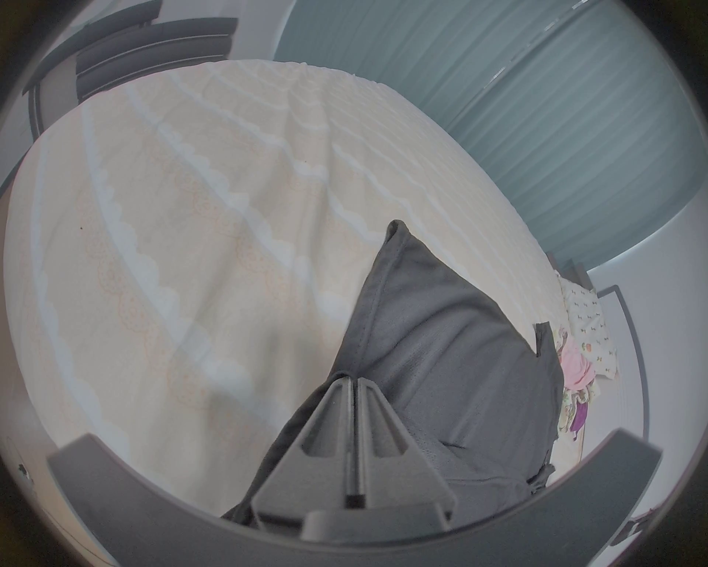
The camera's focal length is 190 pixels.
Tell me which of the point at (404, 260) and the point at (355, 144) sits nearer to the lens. Of the point at (404, 260) and the point at (355, 144), the shallower in depth is the point at (404, 260).
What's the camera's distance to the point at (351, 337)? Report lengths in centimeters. Seen from the camera, the point at (351, 337) lies at a depth of 11.6 cm.
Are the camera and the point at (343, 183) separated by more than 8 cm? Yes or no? Yes
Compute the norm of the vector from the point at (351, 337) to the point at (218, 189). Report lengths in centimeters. The point at (351, 337) and the point at (218, 189) sit about 14.5 cm from each other.
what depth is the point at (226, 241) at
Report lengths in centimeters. The point at (226, 241) is at a depth of 10.8 cm.
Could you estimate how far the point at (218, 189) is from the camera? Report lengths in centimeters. The camera sees the point at (218, 189) at a depth of 11.8 cm.
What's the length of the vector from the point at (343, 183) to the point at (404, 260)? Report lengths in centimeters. In the real scene, the point at (343, 183) and the point at (404, 260) are separated by 10.2 cm, point to point.
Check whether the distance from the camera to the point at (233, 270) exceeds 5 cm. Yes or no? Yes
